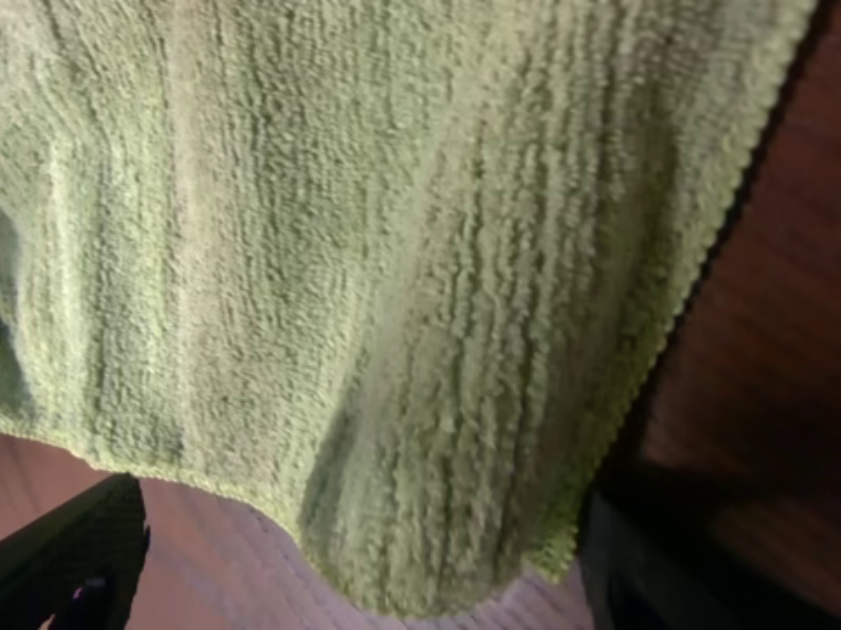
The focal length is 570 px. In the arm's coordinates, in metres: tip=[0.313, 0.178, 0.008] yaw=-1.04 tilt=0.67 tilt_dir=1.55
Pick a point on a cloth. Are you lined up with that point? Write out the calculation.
Cloth: at (323, 224)
Where the gripper would land if it went straight down: (357, 520)
Error right in the image ~ -0.025 m
Error up in the image ~ 0.051 m
Image right, in the arm's axes = (cos(yaw), sin(yaw)) = (cos(-1.04), sin(-1.04)) = (0.506, -0.862)
Image up, in the arm's axes = (-sin(yaw), cos(yaw)) = (0.862, 0.506)
Move = error right * image right + error up * image up = -0.025 * (0.506, -0.862) + 0.051 * (0.862, 0.506) = (0.031, 0.047) m
Goal = tip + move = (0.313, 0.178) + (0.031, 0.047) = (0.344, 0.225) m
Distance to move = sqrt(0.031**2 + 0.047**2) = 0.056 m
Lined up (within 0.02 m)? 0.056 >= 0.02, so no
